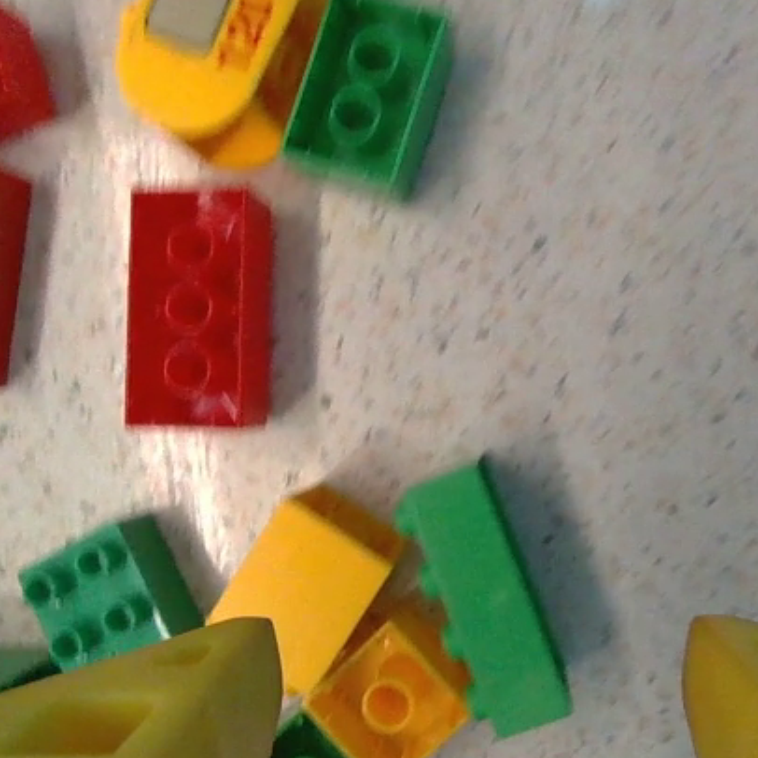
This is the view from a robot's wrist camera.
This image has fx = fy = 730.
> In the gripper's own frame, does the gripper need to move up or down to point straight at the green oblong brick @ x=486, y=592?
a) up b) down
b)
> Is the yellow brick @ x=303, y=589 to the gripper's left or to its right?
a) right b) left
b)
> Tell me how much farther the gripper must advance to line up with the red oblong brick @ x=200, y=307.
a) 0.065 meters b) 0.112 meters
b)
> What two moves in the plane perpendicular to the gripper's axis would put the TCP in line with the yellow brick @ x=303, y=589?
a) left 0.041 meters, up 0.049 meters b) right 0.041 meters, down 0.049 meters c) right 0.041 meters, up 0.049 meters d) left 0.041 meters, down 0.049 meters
d)
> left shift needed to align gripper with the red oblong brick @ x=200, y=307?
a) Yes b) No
a)
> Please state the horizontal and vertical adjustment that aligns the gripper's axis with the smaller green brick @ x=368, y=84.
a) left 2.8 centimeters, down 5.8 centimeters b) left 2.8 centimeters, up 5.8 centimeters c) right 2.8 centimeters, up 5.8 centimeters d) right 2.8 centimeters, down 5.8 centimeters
b)
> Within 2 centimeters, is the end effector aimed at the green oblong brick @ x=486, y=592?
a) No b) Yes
a)
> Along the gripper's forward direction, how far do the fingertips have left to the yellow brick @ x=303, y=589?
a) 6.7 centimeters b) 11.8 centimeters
a)
